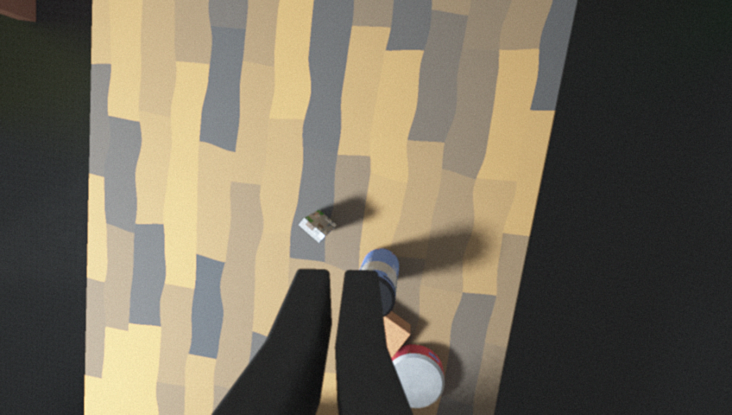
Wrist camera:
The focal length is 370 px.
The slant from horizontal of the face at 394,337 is 0°.
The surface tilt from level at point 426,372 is 0°.
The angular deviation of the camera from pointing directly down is 10°.
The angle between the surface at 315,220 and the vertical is 1°.
